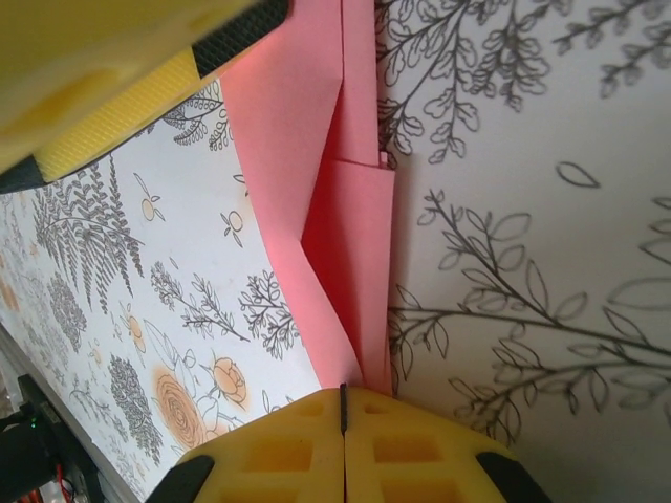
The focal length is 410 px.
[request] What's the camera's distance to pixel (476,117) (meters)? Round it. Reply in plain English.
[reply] Pixel (476,117) sits 0.06 metres from the camera.
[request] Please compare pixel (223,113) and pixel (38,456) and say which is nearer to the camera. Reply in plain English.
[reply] Pixel (223,113) and pixel (38,456) differ in depth, and the closer of them is pixel (223,113).
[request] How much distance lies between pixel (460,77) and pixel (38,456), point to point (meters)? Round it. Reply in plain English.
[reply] A string stretched from pixel (460,77) to pixel (38,456) would measure 0.48 metres.
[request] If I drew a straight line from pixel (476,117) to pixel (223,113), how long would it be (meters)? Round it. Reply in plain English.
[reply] The vector from pixel (476,117) to pixel (223,113) has a length of 0.07 metres.
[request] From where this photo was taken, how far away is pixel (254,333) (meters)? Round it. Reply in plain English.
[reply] Measured from the camera, pixel (254,333) is 0.12 metres away.
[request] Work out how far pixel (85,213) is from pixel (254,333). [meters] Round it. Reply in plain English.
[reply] The segment joining pixel (85,213) and pixel (254,333) has a length of 0.12 metres.
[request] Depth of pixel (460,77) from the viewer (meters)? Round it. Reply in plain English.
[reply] From where the picture was taken, pixel (460,77) is about 0.06 metres away.
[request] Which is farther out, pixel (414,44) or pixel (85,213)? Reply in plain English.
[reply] Of the pair pixel (414,44) and pixel (85,213), the one farther out is pixel (85,213).
